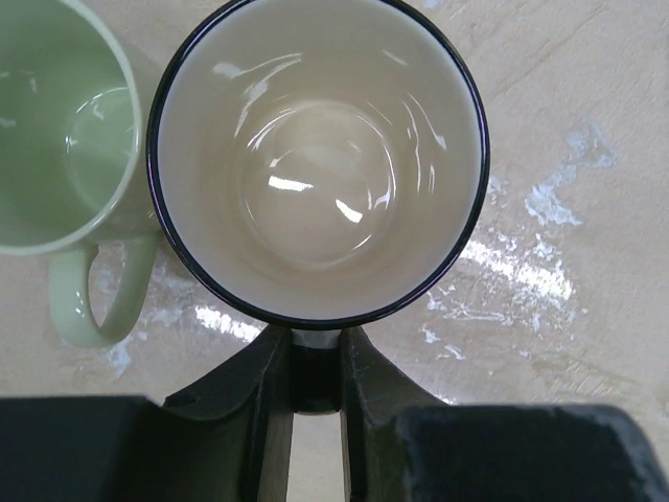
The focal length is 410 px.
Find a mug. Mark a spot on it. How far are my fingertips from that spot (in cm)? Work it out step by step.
Where the fingertips would meet: pixel (318, 321), depth: about 14.8 cm
Mug: pixel (319, 146), depth: about 13.5 cm
Forward = object depth - fingertip depth = 13.5 - 14.8 = -1.3 cm
Right of the fingertips: about 0.1 cm
Down from the fingertips: about -6.0 cm
Straight-line distance = sqrt(forward^2 + right^2 + down^2) = sqrt((-1.3)^2 + 0.1^2 + (-6.0)^2) = 6.1 cm
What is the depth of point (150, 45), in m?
0.213
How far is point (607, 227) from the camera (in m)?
0.220
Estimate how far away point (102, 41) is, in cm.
15.1
